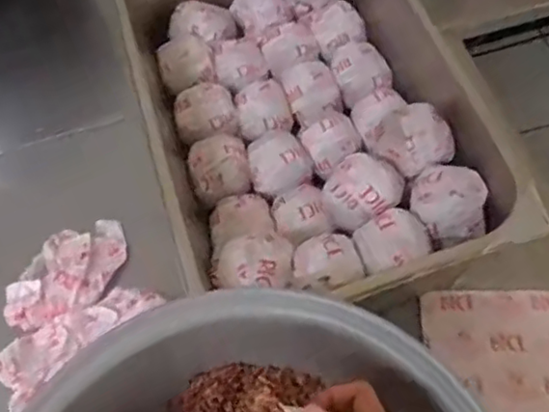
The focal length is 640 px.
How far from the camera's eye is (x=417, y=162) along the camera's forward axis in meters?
0.656

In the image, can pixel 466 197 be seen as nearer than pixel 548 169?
Yes

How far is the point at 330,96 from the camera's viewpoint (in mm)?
783

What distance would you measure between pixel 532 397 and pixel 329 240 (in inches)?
9.86

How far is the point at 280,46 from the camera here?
0.818 m

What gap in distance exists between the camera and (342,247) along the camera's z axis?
1.984 ft

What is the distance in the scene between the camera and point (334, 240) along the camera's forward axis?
2.008 feet

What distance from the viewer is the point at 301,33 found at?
2.685 ft

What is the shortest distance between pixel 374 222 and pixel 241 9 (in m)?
0.374

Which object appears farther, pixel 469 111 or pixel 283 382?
pixel 469 111

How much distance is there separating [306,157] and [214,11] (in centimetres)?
24.3

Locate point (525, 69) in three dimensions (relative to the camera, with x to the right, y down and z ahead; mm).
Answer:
(716, -388, 1793)

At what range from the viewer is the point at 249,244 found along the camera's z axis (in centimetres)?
61.1

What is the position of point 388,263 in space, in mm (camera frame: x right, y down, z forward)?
(107, 53, 602)

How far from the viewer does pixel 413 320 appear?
0.693 meters

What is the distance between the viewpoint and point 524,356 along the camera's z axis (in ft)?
2.126

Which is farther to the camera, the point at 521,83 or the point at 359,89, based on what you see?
the point at 521,83

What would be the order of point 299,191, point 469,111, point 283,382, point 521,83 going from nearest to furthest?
point 283,382, point 469,111, point 299,191, point 521,83

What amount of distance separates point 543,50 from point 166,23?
1.276 m

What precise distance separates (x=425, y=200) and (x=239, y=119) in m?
0.254

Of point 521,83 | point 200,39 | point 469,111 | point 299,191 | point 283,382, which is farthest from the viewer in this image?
point 521,83

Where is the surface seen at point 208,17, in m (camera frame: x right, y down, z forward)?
(-0.084, -0.244, 0.823)

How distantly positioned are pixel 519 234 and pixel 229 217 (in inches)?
11.57
